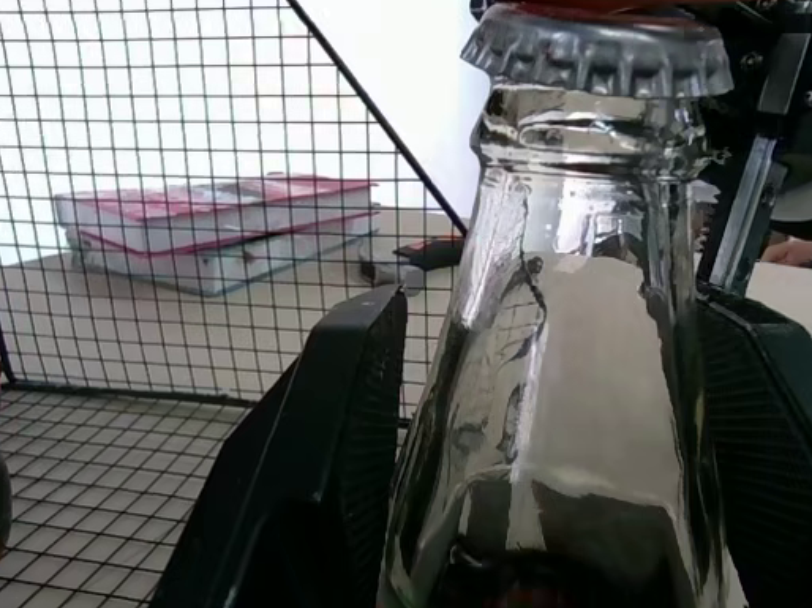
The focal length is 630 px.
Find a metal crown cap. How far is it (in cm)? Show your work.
Location: (616, 56)
Edges: (467, 41), (727, 64)
Size in the image = √((727 - 467)² + (64 - 41)²) = 261 px
Real size ≈ 3.1 cm
Distance from the camera = focal length · real size / size in the image = 630 · 3.1 / 261 = 7.5 cm
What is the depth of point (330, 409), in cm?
6.7
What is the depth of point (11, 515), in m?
0.23
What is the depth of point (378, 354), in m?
0.08
